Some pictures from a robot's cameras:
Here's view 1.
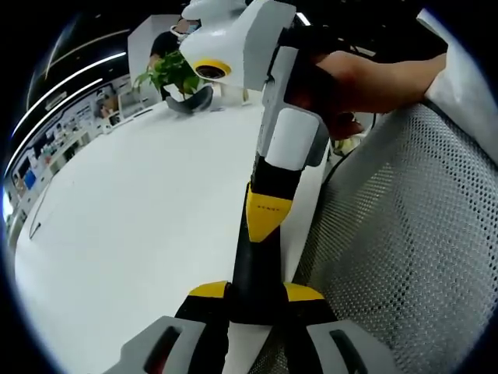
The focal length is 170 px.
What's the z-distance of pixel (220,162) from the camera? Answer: Roughly 10.1 inches from the viewpoint.
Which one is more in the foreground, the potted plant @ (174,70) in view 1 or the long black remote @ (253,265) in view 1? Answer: I'd say the long black remote.
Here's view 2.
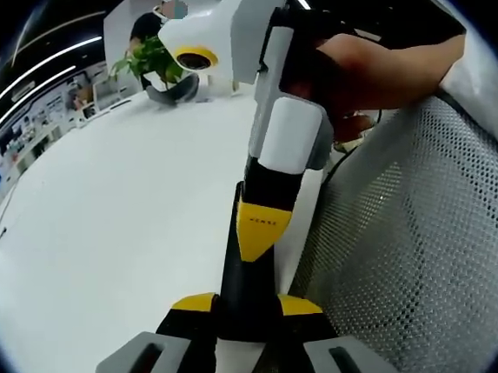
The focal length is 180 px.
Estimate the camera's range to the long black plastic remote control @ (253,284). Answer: 4.3 inches.
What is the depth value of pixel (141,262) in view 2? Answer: About 5.4 inches.
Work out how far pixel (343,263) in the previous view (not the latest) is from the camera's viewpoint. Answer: That's 4.6 inches.
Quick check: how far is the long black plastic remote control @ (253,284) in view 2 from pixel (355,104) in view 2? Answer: Straight line: 5.4 inches.
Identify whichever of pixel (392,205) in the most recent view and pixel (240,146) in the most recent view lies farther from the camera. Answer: Probably pixel (240,146) in the most recent view.
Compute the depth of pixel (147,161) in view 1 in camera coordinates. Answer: Roughly 10.7 inches from the viewpoint.
